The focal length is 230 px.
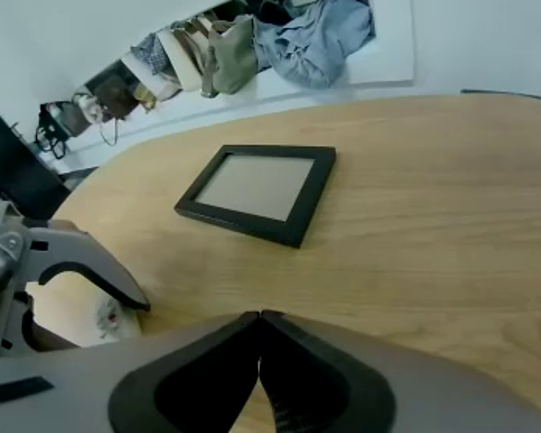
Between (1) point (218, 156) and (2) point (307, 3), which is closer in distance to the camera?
(1) point (218, 156)

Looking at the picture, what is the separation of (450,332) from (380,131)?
0.208 metres

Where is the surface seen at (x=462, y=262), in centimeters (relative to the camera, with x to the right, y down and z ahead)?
(13.3, 3.4, 14.0)

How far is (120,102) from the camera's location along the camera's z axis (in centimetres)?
94.2

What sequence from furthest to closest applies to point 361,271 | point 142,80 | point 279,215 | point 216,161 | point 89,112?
point 89,112
point 142,80
point 216,161
point 279,215
point 361,271

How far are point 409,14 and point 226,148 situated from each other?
23.58 inches

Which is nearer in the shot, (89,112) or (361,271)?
(361,271)

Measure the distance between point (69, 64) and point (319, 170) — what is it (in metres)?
1.746

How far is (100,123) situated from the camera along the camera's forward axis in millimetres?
1105

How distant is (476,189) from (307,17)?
80.7 centimetres

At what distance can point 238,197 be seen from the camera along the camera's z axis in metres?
0.242

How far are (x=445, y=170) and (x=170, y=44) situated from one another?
34.92 inches

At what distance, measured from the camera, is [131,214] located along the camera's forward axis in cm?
30.4

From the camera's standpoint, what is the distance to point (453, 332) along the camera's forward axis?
0.119m

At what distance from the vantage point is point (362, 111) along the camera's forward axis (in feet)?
0.905

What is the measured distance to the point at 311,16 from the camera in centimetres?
62.7

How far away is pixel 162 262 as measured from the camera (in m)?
0.230

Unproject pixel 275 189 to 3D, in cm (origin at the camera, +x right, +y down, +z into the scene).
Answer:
(0.5, -2.7, 23.1)

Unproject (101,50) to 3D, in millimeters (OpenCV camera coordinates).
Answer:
(-891, -856, 902)

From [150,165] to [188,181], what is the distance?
127mm

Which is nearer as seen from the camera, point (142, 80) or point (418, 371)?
point (418, 371)

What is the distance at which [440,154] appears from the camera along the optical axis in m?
0.197

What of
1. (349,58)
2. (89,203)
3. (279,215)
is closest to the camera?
(279,215)
